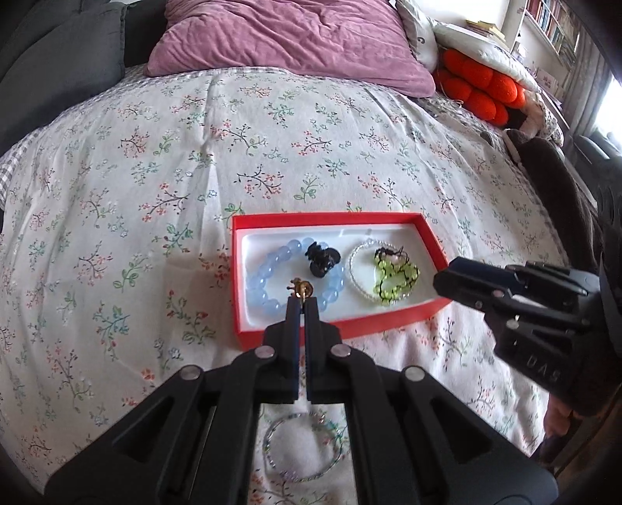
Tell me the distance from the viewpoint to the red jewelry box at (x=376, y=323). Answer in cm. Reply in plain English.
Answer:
It's 16.9 centimetres away.
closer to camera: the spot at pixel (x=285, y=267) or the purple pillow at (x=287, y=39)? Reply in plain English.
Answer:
Looks like the spot at pixel (x=285, y=267).
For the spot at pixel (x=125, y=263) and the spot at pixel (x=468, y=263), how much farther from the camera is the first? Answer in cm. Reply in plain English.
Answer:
Estimated 5.1 centimetres.
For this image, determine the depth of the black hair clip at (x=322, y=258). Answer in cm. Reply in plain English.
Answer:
Looks like 16.9 centimetres.
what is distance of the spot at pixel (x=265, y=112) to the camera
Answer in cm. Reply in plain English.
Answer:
Depth: 31.7 centimetres.
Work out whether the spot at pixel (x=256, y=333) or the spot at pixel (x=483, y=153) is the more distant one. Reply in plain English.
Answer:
The spot at pixel (x=483, y=153) is the farther one.
